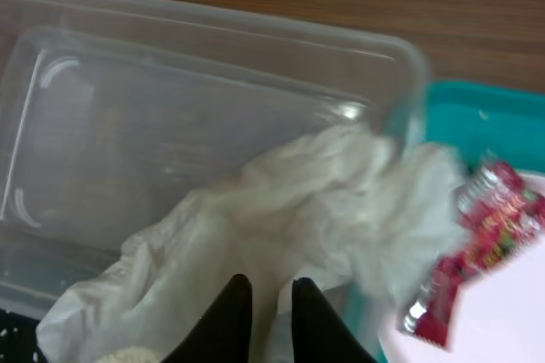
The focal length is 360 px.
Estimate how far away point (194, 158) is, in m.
0.29
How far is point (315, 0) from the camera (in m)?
0.30
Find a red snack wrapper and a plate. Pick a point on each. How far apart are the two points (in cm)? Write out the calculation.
Red snack wrapper: pixel (508, 213), depth ≈ 24.1 cm
Plate: pixel (537, 314), depth ≈ 25.9 cm
Gap across the image ≈ 8.3 cm
Depth gap = 25.9 − 24.1 = 1.8 cm
Distance = √(gap across the image² + depth gap²) = √(8.3² + 1.8²) = 8.5 cm
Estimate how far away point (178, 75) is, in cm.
29.9
